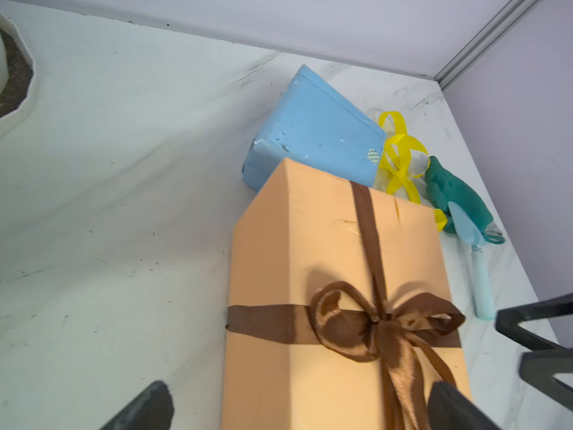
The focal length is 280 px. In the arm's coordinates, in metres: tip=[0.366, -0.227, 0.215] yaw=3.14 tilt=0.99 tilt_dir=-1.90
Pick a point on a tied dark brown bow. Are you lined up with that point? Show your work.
Tied dark brown bow: at (378, 325)
Spot straight below the gripper: (208, 387)
Offset right in the picture ≈ 0.082 m
Offset up in the picture ≈ 0.036 m
Picture right, in the arm's axes = (cos(yaw), sin(yaw)) = (cos(3.14), sin(3.14)) = (-1.000, 0.002)
Picture up, in the arm's axes = (-sin(yaw), cos(yaw)) = (-0.002, -1.000)
Move = offset right × picture right + offset up × picture up = 0.082 × (-1.000, 0.002) + 0.036 × (-0.002, -1.000) = (-0.082, -0.036) m
Goal = tip + move = (0.366, -0.227) + (-0.082, -0.036) = (0.284, -0.263) m
Length of the move = √((-0.082)² + (-0.036)²) = 0.090 m
Lined up (within 0.02 m)? 0.090 ≥ 0.02, so no
